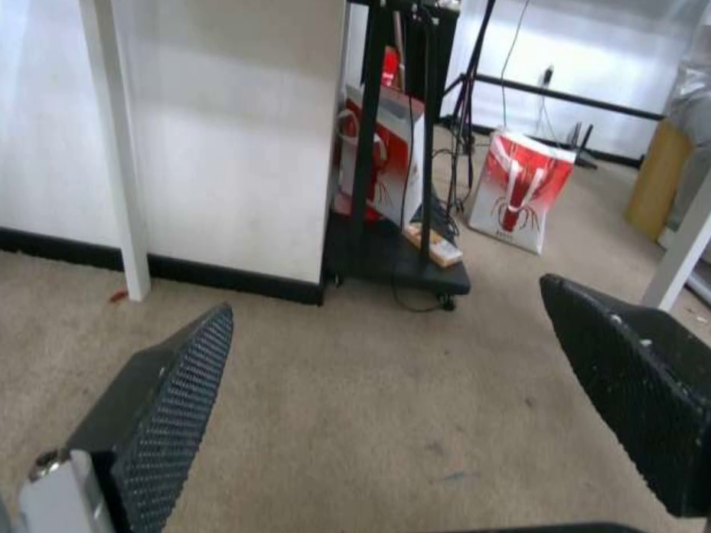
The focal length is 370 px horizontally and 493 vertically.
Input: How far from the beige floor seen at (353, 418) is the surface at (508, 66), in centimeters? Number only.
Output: 263.1
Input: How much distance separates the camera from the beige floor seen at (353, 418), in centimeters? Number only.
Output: 74.1
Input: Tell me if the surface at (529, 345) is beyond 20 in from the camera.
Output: Yes
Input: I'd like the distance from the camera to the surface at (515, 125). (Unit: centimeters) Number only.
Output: 283.7
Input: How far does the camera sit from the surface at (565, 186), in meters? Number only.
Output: 2.192
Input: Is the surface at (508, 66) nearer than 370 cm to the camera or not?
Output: Yes
